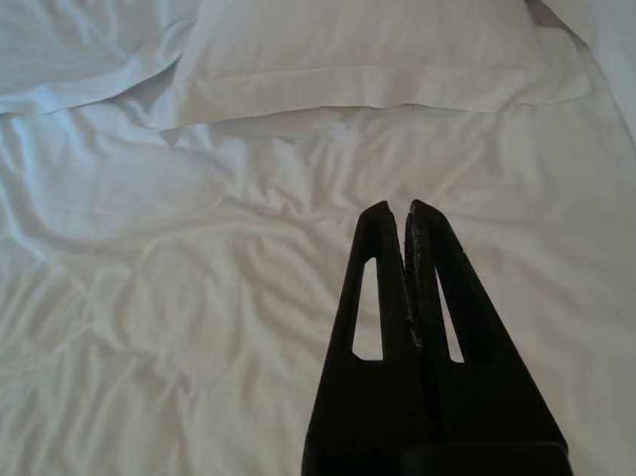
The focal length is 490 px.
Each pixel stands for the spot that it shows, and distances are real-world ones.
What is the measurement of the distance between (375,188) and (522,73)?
216mm

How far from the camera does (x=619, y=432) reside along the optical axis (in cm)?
33.8

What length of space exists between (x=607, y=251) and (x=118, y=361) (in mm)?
471

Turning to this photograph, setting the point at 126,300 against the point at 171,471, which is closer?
the point at 171,471

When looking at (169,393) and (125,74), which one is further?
(125,74)

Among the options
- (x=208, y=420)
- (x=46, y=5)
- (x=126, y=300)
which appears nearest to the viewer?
(x=208, y=420)

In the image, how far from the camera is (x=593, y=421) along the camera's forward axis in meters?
0.346

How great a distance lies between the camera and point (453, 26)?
0.509 metres

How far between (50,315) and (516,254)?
48.3 centimetres

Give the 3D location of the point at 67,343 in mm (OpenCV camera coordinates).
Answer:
(-250, 107, 514)

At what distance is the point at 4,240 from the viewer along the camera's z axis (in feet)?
2.032

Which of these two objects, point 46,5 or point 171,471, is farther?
point 46,5

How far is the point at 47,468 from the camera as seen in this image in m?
0.447

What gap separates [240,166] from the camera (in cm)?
57.9

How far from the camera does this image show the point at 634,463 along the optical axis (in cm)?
32.6

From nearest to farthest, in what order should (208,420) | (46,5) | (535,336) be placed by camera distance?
(535,336), (208,420), (46,5)

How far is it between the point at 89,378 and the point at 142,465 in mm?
107

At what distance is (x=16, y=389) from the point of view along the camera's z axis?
501 millimetres

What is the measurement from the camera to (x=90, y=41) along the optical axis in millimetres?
661

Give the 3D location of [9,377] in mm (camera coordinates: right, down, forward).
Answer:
(-305, 139, 512)

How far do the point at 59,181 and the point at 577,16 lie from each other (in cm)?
66.7

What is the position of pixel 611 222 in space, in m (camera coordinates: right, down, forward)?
(0.275, -0.015, 0.425)

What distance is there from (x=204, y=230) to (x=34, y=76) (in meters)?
0.374
